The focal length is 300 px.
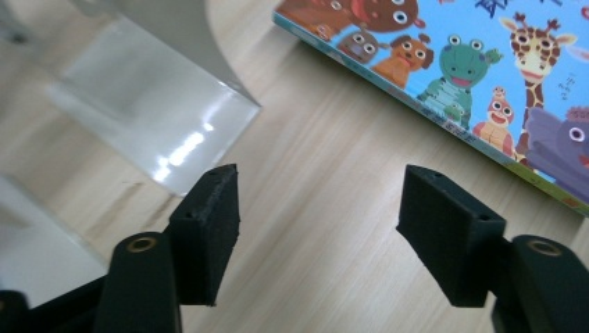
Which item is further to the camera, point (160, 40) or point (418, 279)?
point (160, 40)

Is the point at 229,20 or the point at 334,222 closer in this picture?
the point at 334,222

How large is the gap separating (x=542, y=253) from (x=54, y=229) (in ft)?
0.81

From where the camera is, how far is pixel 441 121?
183 mm

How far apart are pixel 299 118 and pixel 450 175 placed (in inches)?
4.44

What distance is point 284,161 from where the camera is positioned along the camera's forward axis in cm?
20.8

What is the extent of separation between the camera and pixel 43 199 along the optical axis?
19.9cm

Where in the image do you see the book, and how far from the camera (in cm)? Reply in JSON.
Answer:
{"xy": [479, 77], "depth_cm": 18.7}

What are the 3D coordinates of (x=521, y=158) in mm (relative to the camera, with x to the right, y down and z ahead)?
(133, -4, 173)

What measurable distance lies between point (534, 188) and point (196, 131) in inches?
9.38

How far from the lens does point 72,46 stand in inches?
8.96

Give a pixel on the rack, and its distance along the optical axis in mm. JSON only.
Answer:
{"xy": [152, 104], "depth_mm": 216}

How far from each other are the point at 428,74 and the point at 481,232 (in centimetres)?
14.5

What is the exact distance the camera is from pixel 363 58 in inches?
7.43

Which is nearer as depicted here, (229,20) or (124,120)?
(124,120)

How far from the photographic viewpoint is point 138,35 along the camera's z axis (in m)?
0.23

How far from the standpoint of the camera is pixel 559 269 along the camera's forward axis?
5.8 cm

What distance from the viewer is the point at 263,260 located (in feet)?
0.63

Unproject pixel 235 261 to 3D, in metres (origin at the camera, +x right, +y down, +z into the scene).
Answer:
(-0.037, 0.061, 0.192)
